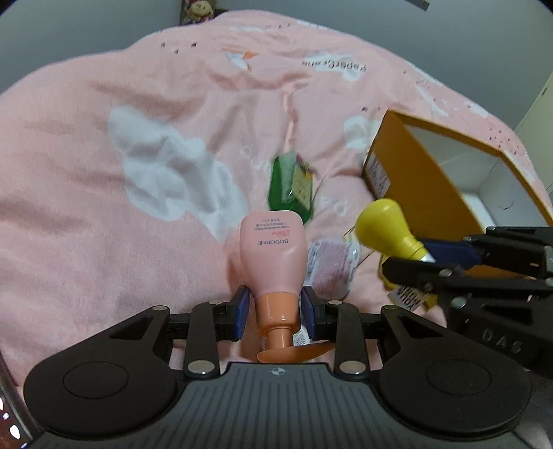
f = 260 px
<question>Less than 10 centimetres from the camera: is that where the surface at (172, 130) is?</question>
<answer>no</answer>
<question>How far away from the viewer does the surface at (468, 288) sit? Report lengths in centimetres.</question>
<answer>The camera sees the surface at (468, 288) at a depth of 8.9 centimetres.</answer>
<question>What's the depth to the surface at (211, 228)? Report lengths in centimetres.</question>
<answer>The surface at (211, 228) sits 22.3 centimetres from the camera.</answer>
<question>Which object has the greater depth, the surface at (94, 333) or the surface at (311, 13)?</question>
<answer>Between the surface at (94, 333) and the surface at (311, 13), the greater distance from the camera belongs to the surface at (311, 13).</answer>
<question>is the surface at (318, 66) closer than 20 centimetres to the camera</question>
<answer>no</answer>
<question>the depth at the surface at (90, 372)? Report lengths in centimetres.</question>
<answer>The photo places the surface at (90, 372) at a depth of 4.7 centimetres.</answer>
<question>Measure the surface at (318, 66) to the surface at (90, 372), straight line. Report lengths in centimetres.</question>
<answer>Taking depth into account, the surface at (318, 66) and the surface at (90, 372) are 70.4 centimetres apart.</answer>
